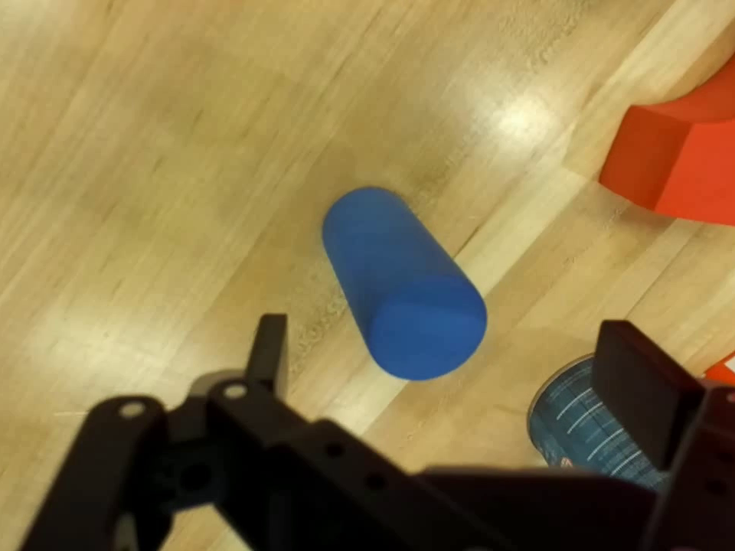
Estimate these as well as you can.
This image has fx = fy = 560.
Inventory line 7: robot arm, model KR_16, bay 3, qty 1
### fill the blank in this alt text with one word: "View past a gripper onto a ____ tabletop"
wooden

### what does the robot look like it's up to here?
It seems to be lining up its open gripper to pick up the blue block.

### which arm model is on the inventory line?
KR_16

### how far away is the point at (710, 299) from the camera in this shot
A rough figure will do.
about 294 mm

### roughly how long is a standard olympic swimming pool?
50 metres

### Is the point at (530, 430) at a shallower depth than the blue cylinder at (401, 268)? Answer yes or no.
no

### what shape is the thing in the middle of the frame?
a cylinder

